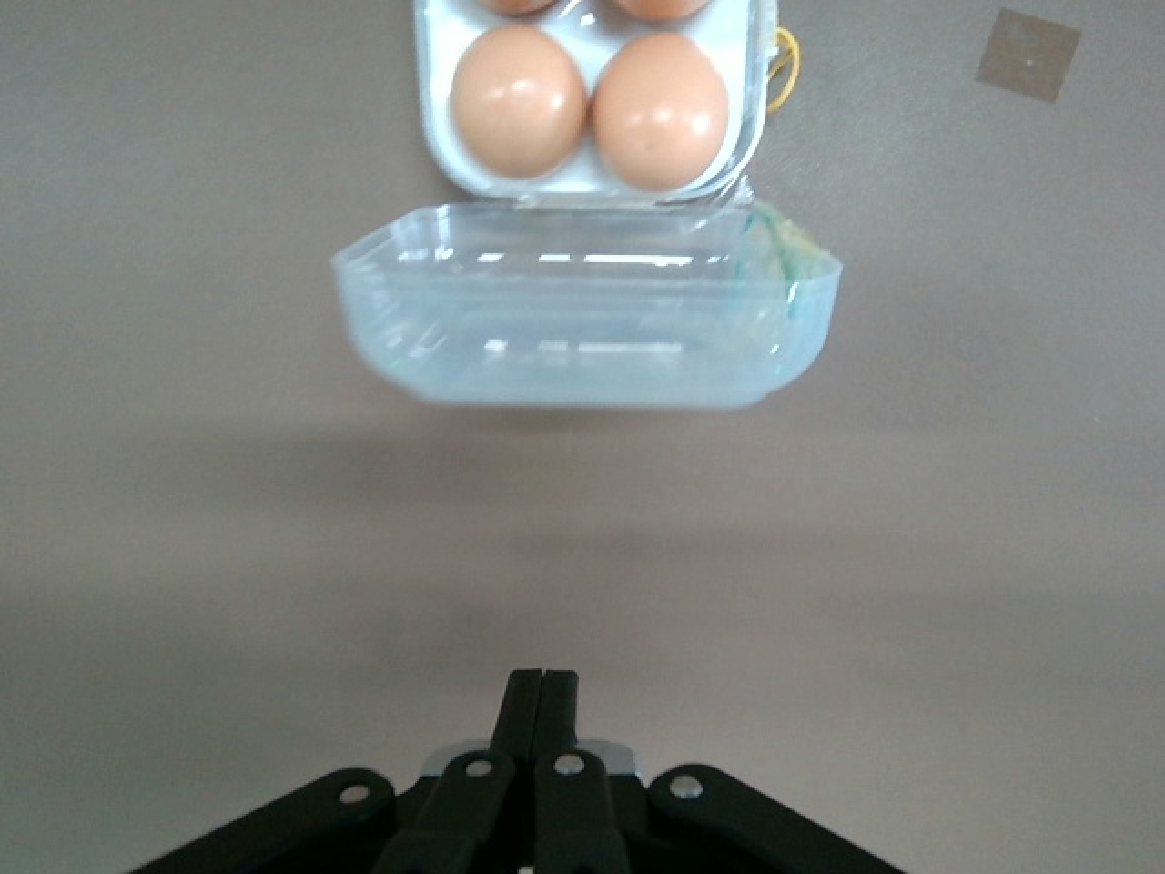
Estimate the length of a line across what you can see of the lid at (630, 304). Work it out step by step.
True size ~ 13.1 cm
Opposite edges: (344, 304), (832, 304)
Size in the image = 832 - 344 = 488 px
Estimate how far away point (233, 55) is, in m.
0.240
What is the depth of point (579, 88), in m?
0.205
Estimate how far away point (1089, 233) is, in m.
0.248
